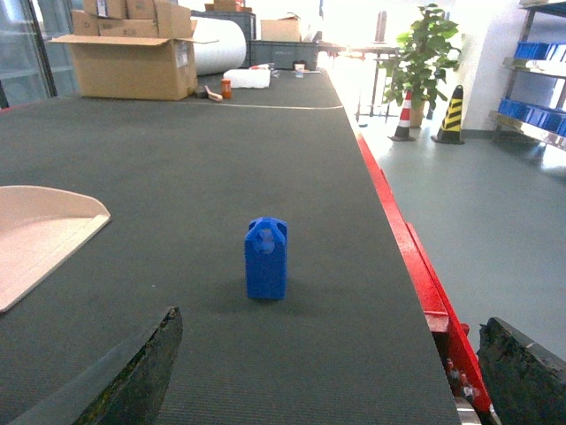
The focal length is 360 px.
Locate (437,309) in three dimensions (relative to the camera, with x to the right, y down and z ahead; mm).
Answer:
(173, 105, 417)

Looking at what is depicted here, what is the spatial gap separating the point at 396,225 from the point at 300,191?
20.8 centimetres

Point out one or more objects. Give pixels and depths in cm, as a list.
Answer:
- dark mat (220, 159): 87.7 cm

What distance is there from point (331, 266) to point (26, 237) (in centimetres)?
45.1

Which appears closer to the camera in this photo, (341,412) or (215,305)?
(341,412)

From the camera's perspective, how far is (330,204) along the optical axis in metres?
0.668

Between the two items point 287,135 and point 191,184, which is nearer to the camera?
point 191,184

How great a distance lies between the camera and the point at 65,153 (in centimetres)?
88.3

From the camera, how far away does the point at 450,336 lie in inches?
15.18

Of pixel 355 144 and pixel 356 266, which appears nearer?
pixel 356 266

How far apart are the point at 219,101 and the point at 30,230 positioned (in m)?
1.157

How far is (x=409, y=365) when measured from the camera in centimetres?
34.3

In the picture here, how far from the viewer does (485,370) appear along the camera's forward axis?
0.091 metres

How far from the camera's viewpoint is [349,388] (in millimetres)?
319

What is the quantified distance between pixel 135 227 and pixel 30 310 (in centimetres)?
20.0

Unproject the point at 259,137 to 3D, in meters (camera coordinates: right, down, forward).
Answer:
(-0.093, -0.246, 1.049)

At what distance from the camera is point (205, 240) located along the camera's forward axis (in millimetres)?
536

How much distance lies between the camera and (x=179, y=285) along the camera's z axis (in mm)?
438
